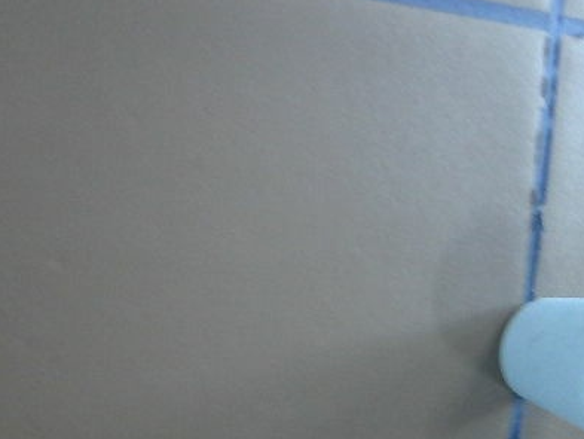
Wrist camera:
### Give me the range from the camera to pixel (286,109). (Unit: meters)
approximately 0.321 m

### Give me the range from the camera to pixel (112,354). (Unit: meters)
approximately 0.286 m

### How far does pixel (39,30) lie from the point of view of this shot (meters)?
approximately 0.271 m

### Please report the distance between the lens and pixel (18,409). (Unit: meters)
approximately 0.269 m

